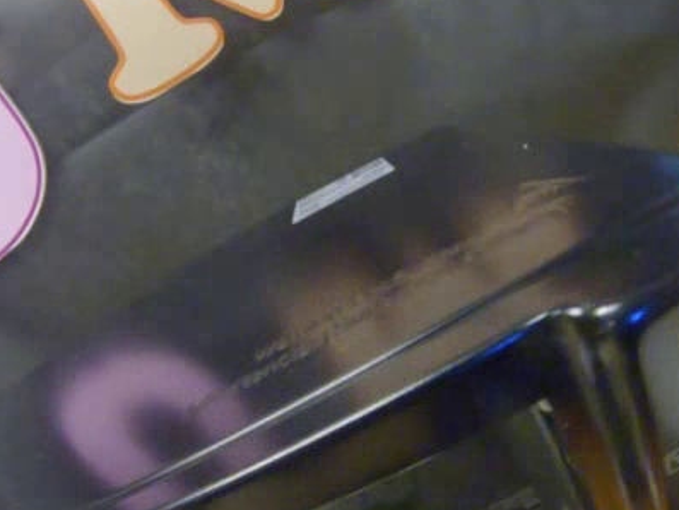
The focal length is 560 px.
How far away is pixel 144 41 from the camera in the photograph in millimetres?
492

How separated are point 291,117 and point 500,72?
20.9cm

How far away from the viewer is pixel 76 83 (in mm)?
502

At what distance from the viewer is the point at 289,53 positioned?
0.508 m

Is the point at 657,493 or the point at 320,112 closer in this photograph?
the point at 657,493

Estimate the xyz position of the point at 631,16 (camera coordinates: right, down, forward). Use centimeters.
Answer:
(29.8, -31.0, 49.3)

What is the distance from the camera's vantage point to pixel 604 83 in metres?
0.517

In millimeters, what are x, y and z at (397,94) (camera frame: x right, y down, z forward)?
(53, -180, 525)

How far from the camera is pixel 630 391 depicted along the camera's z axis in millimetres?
75

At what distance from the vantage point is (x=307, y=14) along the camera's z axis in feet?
1.620

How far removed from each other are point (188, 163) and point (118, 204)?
8.9cm

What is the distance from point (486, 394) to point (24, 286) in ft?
2.055

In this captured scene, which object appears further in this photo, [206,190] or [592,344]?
[206,190]

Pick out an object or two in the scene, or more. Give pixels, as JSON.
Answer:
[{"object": "open toaster oven", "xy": [394, 338]}]

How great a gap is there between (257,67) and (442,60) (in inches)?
6.90

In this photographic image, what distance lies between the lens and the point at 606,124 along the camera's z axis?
0.531 meters

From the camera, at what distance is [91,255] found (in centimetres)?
56.9

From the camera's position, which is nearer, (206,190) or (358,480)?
(358,480)
